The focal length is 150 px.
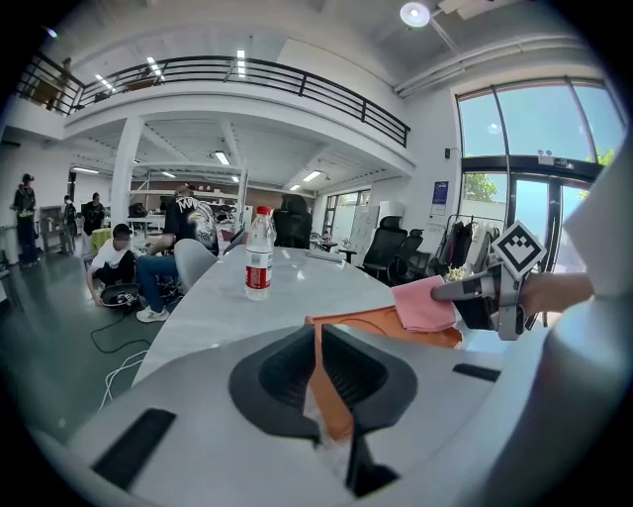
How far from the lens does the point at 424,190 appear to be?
2.556 metres

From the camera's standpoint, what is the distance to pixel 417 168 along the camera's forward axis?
8.696 feet

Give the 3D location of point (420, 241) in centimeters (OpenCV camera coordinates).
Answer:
(166.9, -18.6, 209.4)

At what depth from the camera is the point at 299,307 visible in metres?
0.354

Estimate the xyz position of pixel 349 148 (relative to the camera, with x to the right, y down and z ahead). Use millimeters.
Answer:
(608, -1902, 2351)

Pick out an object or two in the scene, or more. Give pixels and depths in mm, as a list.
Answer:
- box [376, 323]: 221 mm

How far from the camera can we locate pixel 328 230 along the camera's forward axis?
5411 millimetres

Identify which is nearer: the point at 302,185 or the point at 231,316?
the point at 231,316

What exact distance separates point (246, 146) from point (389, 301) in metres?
4.228

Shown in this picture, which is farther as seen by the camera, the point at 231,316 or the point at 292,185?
the point at 292,185

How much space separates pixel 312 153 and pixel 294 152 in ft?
1.467

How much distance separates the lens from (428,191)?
8.117 feet

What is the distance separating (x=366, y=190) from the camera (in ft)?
14.480

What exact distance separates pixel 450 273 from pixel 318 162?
4127 mm

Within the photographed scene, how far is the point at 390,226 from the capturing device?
159.7 cm

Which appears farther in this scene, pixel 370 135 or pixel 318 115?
pixel 370 135

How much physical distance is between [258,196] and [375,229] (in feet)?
13.496

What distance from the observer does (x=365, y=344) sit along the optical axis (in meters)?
0.073
